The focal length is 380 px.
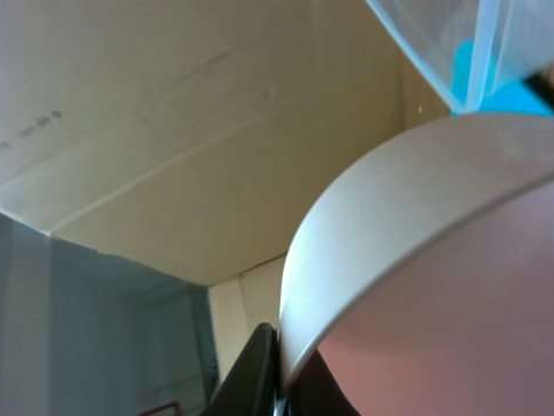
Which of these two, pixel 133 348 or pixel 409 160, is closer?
pixel 409 160

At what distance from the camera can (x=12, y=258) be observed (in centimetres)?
207.7

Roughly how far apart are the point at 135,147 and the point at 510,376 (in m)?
0.618

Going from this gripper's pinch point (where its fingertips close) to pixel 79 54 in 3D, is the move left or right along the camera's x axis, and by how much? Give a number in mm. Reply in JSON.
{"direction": "left", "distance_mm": 253}

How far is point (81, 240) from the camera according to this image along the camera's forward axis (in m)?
0.788

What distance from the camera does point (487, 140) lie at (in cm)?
7.2

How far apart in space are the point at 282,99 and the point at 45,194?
441 mm

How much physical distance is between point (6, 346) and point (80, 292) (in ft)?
2.002

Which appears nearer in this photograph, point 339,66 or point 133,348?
point 339,66

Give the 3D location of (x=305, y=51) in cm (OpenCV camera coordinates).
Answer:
(4.5, -24.9, 59.2)

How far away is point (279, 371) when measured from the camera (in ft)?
0.256

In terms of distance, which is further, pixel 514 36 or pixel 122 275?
pixel 122 275

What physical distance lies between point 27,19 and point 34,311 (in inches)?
84.09

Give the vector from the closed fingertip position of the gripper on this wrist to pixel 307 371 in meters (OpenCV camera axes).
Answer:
(0.005, -0.004, -0.026)

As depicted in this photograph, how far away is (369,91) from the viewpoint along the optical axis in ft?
2.358

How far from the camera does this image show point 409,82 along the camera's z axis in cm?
69.3

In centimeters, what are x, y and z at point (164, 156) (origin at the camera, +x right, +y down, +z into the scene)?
(-20.2, -9.2, 67.2)

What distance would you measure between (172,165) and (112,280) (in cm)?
244.0

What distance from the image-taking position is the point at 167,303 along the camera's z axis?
3.131 m

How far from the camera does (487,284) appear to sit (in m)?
0.133

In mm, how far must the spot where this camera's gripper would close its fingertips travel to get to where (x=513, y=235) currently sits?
88

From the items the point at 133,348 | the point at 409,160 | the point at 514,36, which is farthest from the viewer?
the point at 133,348

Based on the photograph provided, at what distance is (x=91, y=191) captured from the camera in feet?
2.219

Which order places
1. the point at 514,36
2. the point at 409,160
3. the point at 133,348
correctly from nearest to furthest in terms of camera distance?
the point at 409,160
the point at 514,36
the point at 133,348

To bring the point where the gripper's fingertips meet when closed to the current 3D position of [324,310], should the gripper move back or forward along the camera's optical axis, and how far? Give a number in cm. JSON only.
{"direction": "back", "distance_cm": 2.6}

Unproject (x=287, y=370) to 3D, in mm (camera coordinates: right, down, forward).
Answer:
(2, 31, 71)

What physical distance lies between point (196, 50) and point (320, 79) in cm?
22.5
